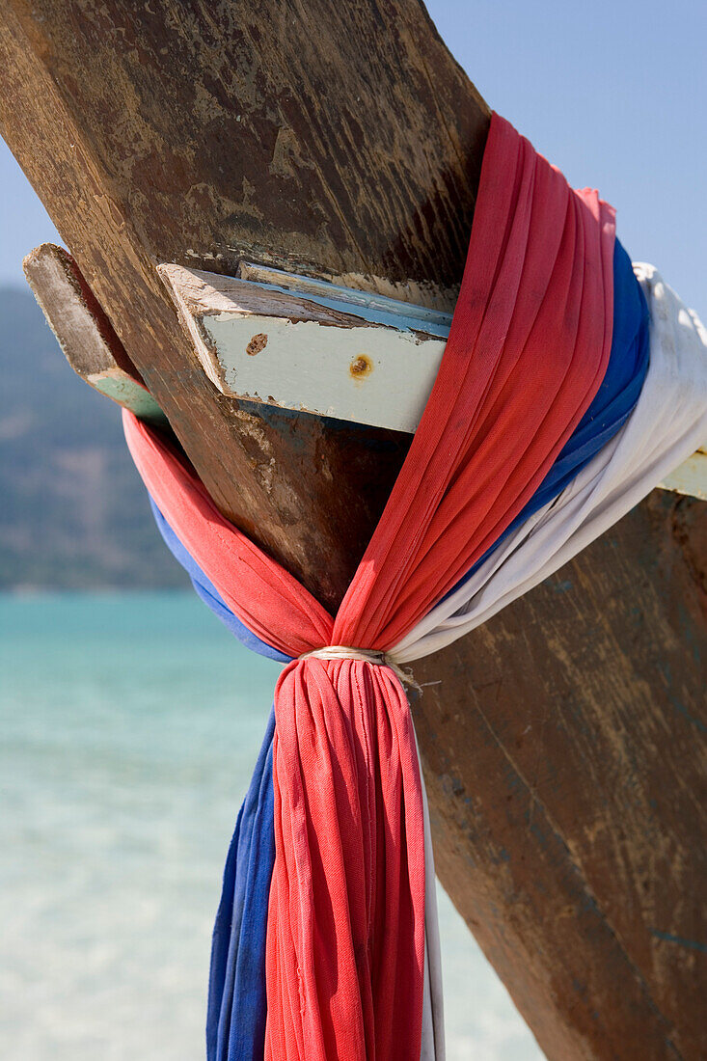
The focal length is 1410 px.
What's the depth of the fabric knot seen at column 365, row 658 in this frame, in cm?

Around 105 centimeters

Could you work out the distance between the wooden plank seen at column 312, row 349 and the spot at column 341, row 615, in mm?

Around 199 millimeters

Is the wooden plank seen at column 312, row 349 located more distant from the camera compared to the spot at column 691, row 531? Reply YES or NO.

NO

